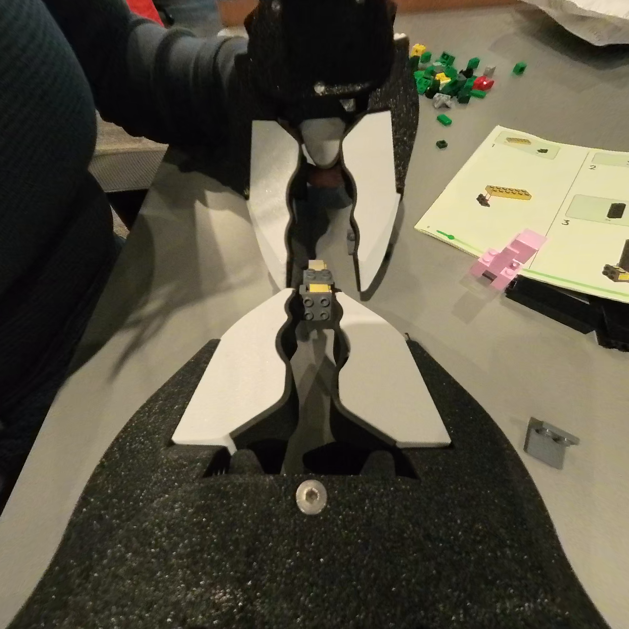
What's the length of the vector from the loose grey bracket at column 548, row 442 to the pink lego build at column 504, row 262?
Around 0.104 m
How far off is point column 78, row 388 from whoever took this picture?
Around 0.165 m
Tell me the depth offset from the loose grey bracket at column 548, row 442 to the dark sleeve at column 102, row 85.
Around 0.106 m
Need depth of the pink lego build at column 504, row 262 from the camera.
Around 0.167 m
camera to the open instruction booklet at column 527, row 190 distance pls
Around 0.226 m
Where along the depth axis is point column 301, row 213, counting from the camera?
Around 0.229 m
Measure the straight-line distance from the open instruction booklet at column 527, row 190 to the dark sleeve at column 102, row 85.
Around 0.390 m
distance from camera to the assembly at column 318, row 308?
Around 0.134 m
